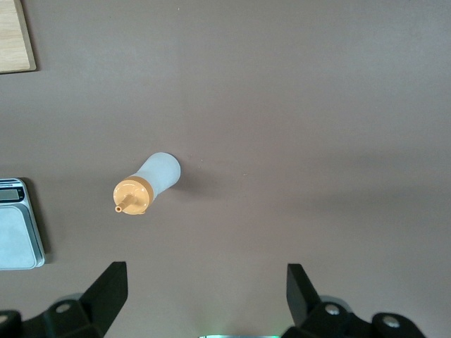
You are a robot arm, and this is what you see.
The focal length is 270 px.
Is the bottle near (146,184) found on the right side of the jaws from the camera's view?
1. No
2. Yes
1
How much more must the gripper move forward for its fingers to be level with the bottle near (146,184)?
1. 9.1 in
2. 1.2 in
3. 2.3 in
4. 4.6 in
1
